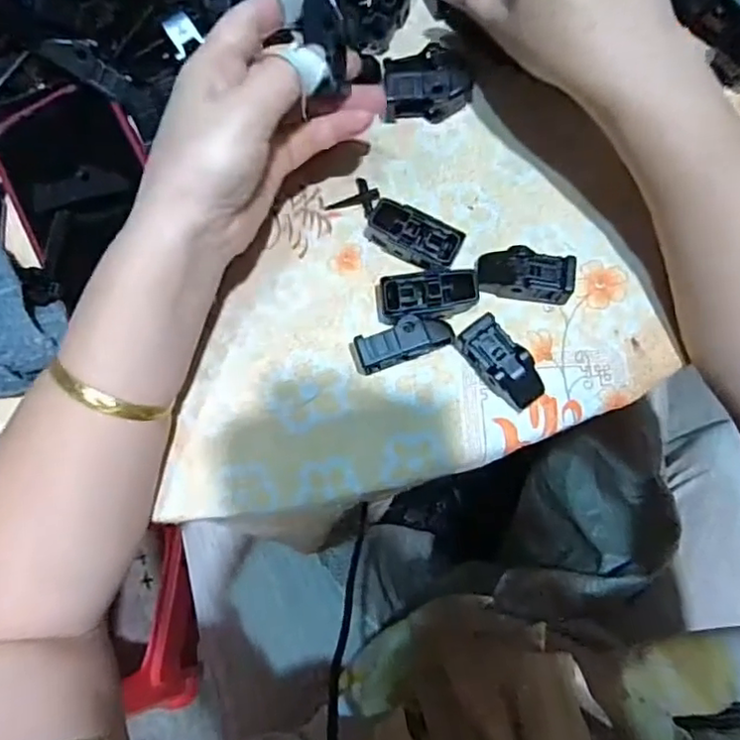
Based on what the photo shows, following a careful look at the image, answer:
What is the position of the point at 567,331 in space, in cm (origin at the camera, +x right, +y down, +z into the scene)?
(10.4, -2.0, 32.9)

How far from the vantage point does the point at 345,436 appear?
324mm

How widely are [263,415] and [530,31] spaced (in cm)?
22.2

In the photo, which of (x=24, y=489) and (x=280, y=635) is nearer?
(x=24, y=489)

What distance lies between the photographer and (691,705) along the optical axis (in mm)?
280

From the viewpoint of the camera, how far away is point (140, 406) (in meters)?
0.277

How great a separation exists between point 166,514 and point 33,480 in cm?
6.8

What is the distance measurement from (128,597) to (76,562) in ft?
2.974

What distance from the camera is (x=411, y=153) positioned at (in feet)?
1.163

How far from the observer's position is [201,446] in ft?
1.063

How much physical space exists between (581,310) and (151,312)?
21.5cm

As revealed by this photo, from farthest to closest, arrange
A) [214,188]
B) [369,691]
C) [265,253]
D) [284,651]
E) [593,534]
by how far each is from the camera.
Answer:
[593,534]
[284,651]
[369,691]
[265,253]
[214,188]

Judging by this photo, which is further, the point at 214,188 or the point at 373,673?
the point at 373,673

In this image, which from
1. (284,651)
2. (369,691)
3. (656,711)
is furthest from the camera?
(284,651)

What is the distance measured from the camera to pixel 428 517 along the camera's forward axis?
0.936 metres

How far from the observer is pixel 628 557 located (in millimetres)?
567

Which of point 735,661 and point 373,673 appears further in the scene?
point 373,673

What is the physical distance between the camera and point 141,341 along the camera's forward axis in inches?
10.46

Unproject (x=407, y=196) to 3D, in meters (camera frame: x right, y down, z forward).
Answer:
(0.021, -0.097, 0.350)

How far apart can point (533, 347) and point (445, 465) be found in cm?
7.7

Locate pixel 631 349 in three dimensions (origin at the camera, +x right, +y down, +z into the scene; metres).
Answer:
(0.137, -0.011, 0.327)

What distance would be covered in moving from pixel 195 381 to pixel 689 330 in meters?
0.254

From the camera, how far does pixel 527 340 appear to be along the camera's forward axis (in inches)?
12.97
